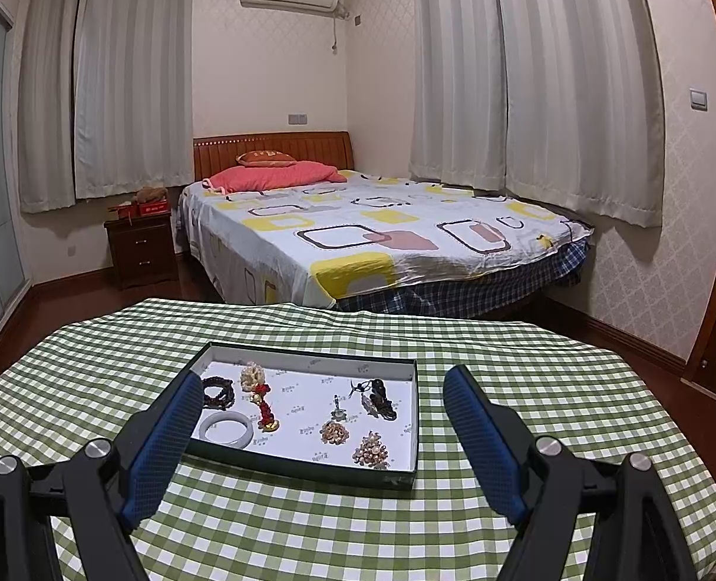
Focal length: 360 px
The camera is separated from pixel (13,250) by 164.7 centimeters.
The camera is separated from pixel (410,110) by 239.1 centimeters.
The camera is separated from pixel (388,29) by 229.5 centimeters.
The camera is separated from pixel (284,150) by 273.8 centimeters.
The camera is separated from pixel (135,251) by 203.1 centimeters.
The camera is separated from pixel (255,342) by 62.2 centimeters.
